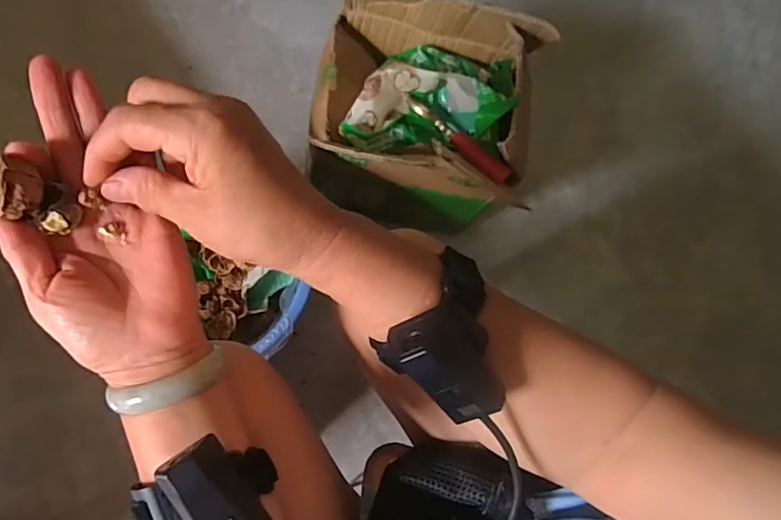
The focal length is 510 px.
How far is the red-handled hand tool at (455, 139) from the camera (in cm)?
64.1
